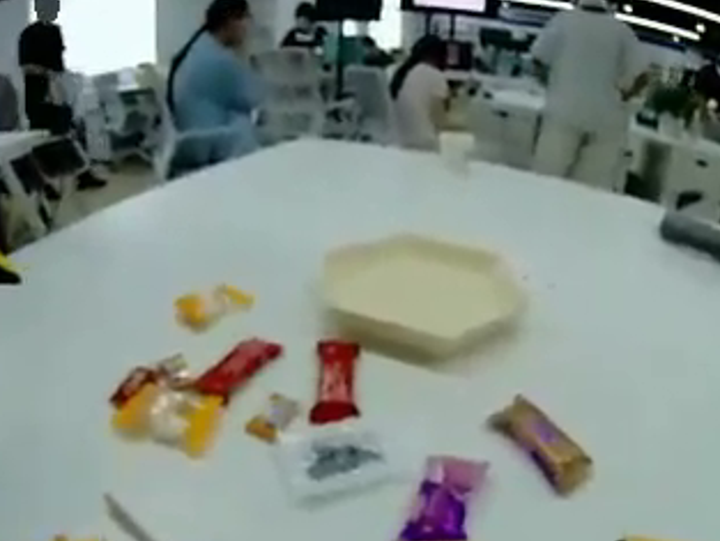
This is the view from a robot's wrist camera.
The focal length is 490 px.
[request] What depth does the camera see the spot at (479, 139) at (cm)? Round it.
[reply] Depth: 270 centimetres.
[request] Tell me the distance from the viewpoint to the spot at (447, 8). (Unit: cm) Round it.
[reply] It's 269 centimetres away.
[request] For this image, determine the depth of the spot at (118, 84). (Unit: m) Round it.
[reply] It's 4.01 metres away.
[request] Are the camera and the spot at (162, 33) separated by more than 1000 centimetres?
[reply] no
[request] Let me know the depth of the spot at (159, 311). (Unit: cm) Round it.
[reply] Roughly 48 centimetres from the viewpoint.
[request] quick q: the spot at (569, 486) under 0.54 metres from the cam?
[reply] yes
